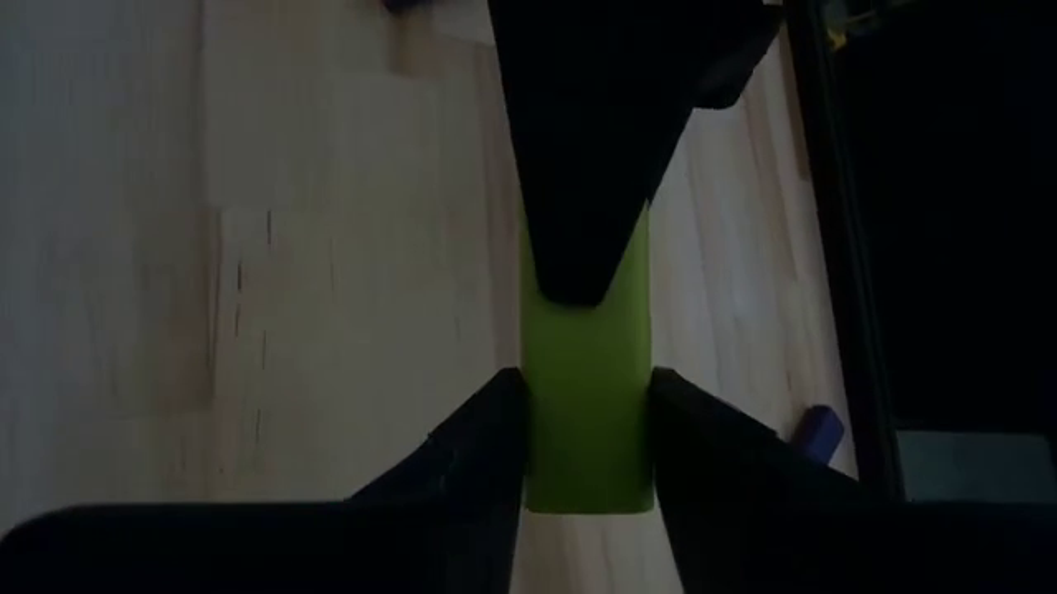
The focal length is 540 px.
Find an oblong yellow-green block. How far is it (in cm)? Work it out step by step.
Pixel: (585, 345)
Edge pixels: (521, 365), (652, 361)
Apparent span = sqrt((652 - 521)**2 + (365 - 361)**2) = 131 px
Physical span ~ 2.4 cm
Depth = focal length * physical span / apparent span = 540 * 2.4 / 131 = 9.9 cm
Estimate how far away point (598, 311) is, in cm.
9.7
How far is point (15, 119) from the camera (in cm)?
16.9
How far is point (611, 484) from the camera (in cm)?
9.9
